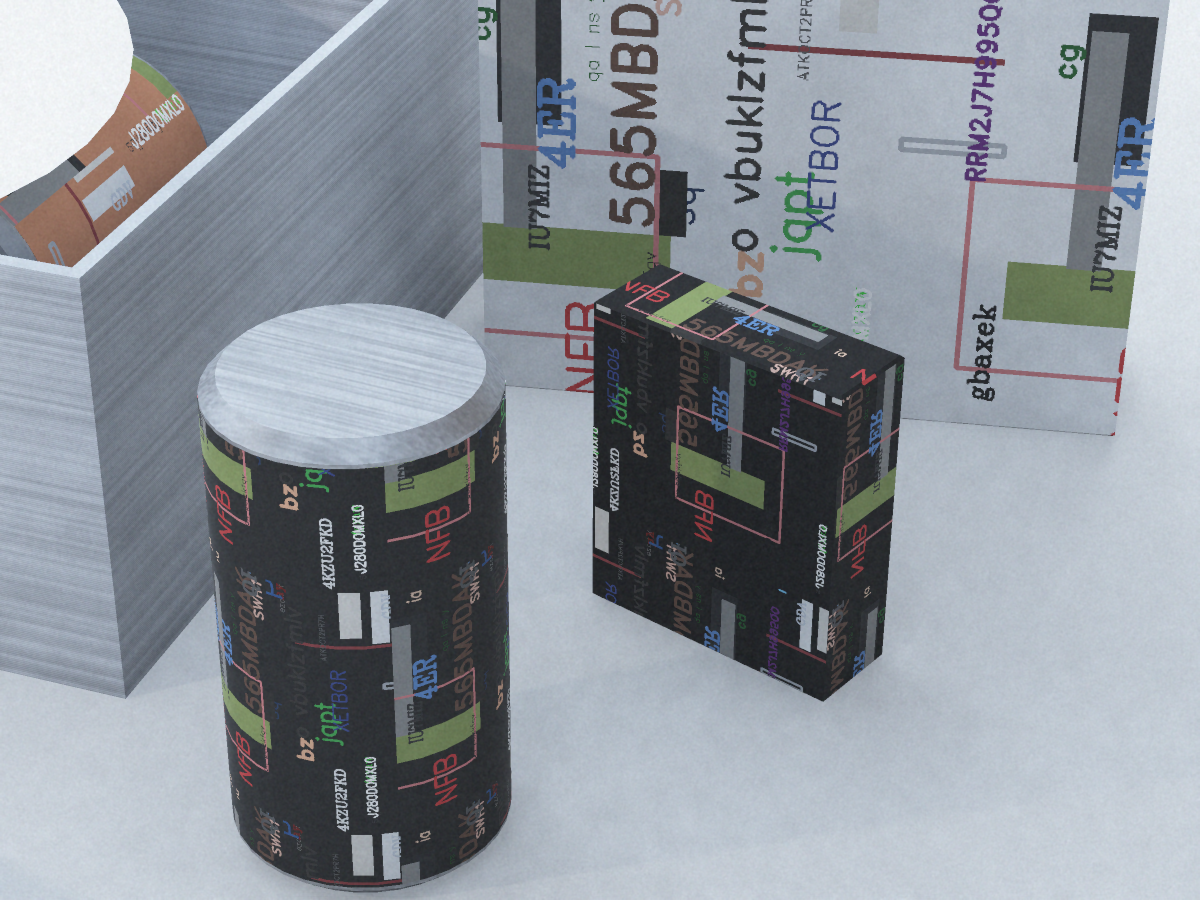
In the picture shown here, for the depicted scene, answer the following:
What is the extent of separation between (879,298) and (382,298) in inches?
5.78

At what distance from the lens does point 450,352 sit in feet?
1.87

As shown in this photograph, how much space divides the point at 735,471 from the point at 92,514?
0.16 meters

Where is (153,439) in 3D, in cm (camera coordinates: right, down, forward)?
(-11.1, -0.3, 65.5)

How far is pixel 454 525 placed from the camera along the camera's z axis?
558 millimetres

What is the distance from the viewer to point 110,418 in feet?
2.07

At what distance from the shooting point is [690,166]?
75.3 cm

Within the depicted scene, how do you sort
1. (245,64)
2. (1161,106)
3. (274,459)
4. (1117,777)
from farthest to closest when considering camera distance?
(1161,106), (245,64), (1117,777), (274,459)

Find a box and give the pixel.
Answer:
(744, 477)

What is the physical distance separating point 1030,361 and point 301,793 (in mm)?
283

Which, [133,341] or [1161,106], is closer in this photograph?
[133,341]

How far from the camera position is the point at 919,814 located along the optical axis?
630mm

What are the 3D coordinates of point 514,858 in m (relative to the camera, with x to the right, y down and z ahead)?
(-0.020, 0.095, 0.615)

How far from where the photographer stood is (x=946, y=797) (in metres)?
0.64

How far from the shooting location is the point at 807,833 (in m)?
0.62

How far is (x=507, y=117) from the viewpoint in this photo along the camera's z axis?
0.75 meters

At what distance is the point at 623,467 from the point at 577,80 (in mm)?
128

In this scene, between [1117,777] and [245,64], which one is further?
[245,64]
